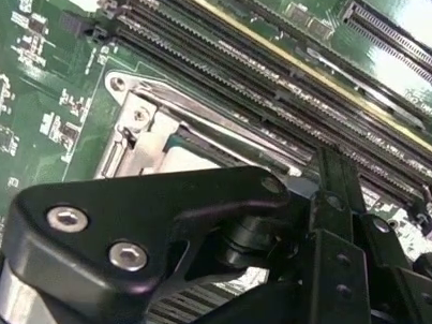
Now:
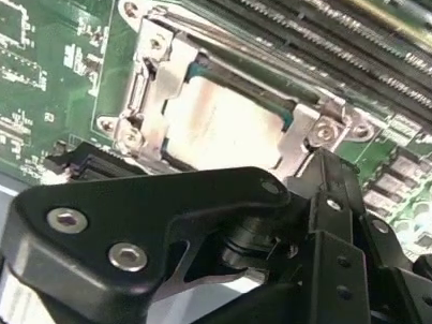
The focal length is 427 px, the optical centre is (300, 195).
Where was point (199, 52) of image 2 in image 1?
[180, 124]
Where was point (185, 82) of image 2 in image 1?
[164, 151]
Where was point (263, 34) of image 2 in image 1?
[240, 111]
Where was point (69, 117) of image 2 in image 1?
[35, 182]
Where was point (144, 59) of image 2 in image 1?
[124, 129]
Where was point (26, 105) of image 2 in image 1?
out of view
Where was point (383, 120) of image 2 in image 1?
hidden
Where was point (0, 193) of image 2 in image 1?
out of view
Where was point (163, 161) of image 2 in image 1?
hidden
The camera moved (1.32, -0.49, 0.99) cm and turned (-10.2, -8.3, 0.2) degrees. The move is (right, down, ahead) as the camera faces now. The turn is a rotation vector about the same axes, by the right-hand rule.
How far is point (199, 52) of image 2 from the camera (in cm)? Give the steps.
Same point in image 1: (180, 124)
Lens distortion: small
Without the rotation = (180, 124) rotated by (10.2, 8.3, -0.2) degrees = (240, 46)
Parallax in x = 240 - 199 = 41 px
Pixels from centre = 240 - 300 = -60 px
Depth = (focal length * move right - pixels from centre * move ahead) / parallax = (427 * 1.32 - (-60) * 0.99) / 41 = (563.64 - (-59.4)) / 41 = 623.04 / 41 = 15.2 cm
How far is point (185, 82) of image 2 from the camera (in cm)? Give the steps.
Same point in image 1: (164, 151)
Lens distortion: small
Without the rotation = (164, 151) rotated by (10.2, 8.3, -0.2) degrees = (226, 75)
Parallax in x = 226 - 185 = 41 px
Pixels from centre = 226 - 300 = -74 px
Depth = (focal length * move right - pixels from centre * move ahead) / parallax = (427 * 1.32 - (-74) * 0.99) / 41 = (563.64 - (-73.26)) / 41 = 636.9 / 41 = 15.5 cm
